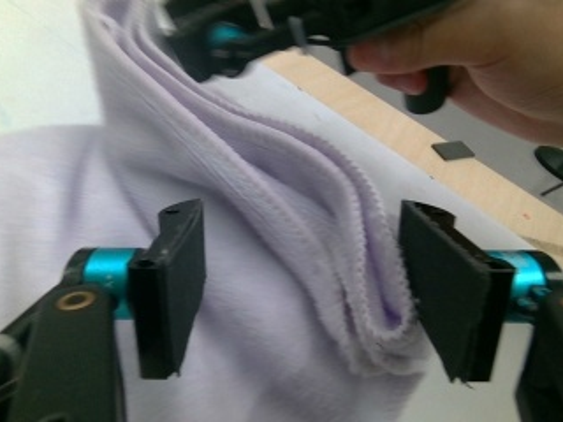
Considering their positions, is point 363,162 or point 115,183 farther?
point 363,162

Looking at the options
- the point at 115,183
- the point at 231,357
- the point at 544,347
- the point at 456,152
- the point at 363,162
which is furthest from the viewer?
the point at 456,152

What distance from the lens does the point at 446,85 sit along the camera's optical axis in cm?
21.3

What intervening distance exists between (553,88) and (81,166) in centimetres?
22.0

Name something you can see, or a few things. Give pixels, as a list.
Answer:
- pale lilac ribbed cloth [277,262]

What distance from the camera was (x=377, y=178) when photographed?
270 mm

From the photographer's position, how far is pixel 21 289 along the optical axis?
12.8cm

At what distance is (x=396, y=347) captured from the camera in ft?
0.357

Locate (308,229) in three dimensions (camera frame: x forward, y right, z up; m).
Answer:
(0.133, 0.009, -0.006)

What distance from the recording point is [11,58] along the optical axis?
23.1cm

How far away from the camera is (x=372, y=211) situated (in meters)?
0.118

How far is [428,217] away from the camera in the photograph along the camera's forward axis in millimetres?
97

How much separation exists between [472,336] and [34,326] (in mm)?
76

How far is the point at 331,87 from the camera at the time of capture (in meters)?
0.360

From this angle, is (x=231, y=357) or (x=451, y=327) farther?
(x=231, y=357)

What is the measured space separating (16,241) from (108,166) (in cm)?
5.9

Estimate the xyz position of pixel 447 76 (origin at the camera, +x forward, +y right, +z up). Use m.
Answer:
(0.210, 0.090, 0.073)
